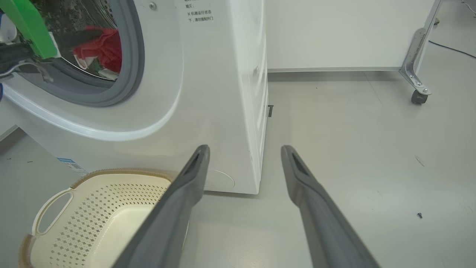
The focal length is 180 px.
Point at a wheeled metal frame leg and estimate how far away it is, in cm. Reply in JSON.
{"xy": [422, 92], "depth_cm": 62.2}
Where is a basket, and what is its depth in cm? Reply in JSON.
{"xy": [116, 194], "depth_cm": 46.3}
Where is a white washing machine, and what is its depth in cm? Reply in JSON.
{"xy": [184, 101], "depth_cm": 27.2}
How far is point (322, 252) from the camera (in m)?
0.06
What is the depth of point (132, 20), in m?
0.22
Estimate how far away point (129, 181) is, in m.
0.43
